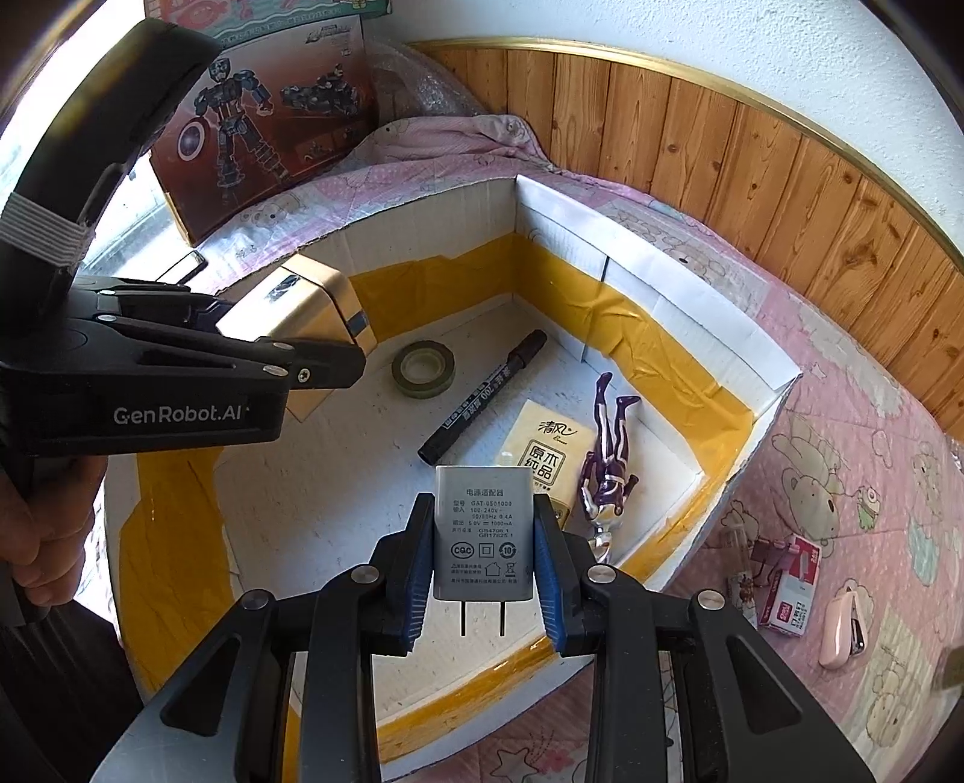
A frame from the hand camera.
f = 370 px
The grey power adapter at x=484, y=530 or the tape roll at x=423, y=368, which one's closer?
The grey power adapter.
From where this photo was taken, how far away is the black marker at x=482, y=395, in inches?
10.5 inches.
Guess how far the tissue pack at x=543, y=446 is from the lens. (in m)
0.217 metres.
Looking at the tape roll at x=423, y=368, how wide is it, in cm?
5.0 centimetres.
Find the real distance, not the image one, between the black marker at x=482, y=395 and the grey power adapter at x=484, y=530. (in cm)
16.6 centimetres.
